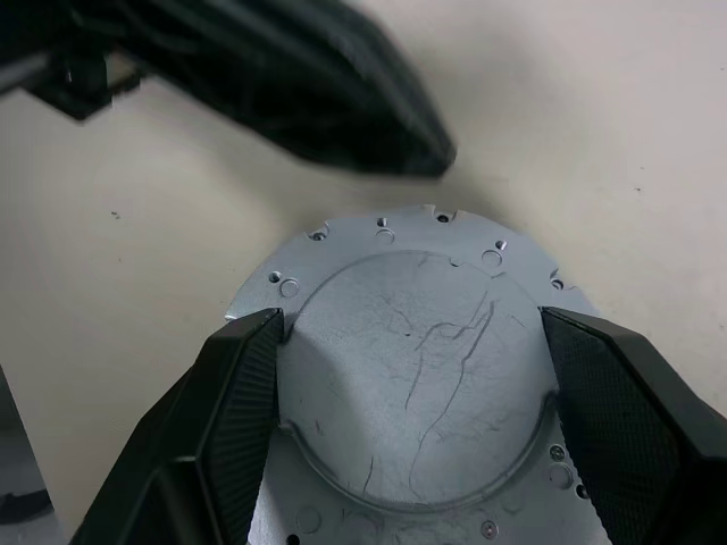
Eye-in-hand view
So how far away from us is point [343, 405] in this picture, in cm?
Estimated at 8.8 cm.
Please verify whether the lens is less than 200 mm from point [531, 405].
Yes.
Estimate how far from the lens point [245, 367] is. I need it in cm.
Around 7.2 cm.
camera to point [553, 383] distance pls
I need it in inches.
3.6 in or so.
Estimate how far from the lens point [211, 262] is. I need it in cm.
Point [211, 262] sits about 14.5 cm away.
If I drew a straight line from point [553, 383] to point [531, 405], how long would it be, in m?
About 0.007 m.
